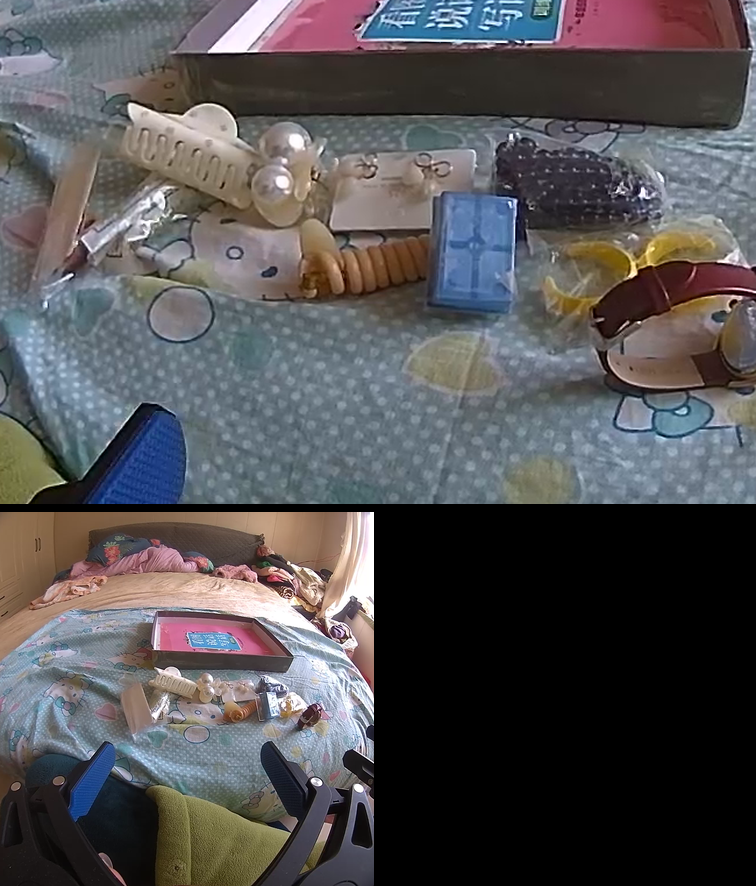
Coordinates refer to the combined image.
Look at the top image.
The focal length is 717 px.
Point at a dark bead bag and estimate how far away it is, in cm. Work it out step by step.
Pixel: (578, 181)
Edges: (494, 174), (661, 213)
Size in the image = sqrt((661 - 494)**2 + (213 - 174)**2) = 171 px
Physical size ~ 7.0 cm
Distance from the camera = focal length * physical size / size in the image = 717 * 7.0 / 171 = 29.4 cm
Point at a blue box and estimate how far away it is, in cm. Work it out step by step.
Pixel: (476, 252)
Edges: (469, 313), (477, 192)
Size in the image = sqrt((477 - 469)**2 + (313 - 192)**2) = 121 px
Physical size ~ 4.5 cm
Distance from the camera = focal length * physical size / size in the image = 717 * 4.5 / 121 = 26.7 cm
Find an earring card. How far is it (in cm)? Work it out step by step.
Pixel: (404, 186)
Edges: (329, 195), (469, 189)
Size in the image = sqrt((469 - 329)**2 + (195 - 189)**2) = 140 px
Physical size ~ 6.4 cm
Distance from the camera = focal length * physical size / size in the image = 717 * 6.4 / 140 = 32.8 cm
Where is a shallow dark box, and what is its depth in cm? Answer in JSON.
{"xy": [480, 93], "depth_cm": 34.3}
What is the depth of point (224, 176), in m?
0.324
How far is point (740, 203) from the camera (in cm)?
29.7
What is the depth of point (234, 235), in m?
0.321
